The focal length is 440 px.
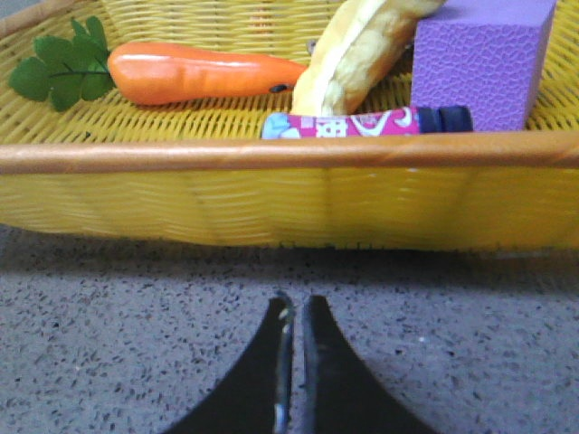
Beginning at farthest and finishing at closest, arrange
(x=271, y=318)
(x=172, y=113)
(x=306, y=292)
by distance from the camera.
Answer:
(x=172, y=113), (x=306, y=292), (x=271, y=318)

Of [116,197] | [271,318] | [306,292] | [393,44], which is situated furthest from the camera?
[393,44]

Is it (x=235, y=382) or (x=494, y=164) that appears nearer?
(x=235, y=382)

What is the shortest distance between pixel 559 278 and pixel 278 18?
11.02 inches

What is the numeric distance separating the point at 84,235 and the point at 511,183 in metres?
0.185

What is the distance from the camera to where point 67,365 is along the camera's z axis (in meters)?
0.156

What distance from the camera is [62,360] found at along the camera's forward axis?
158mm

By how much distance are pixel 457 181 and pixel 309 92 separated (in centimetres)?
14.2

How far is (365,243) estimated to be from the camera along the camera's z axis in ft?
0.577

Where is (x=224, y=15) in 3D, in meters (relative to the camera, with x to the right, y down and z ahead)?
(-0.055, -0.155, 0.361)

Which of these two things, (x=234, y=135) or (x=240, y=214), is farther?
(x=234, y=135)

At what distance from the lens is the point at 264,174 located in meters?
0.134

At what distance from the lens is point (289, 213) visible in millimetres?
157

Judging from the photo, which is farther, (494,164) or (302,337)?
(494,164)

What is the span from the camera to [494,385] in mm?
142

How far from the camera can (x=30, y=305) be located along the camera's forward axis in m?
0.180

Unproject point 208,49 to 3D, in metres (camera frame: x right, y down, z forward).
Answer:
(-0.070, -0.131, 0.369)

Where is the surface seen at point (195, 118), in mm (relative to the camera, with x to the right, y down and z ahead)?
(-64, -59, 294)

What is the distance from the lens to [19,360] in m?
0.159

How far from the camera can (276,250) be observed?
0.647 feet

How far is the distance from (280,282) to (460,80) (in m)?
0.146

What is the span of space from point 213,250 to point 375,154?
0.104m

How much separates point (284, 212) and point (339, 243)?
0.110ft
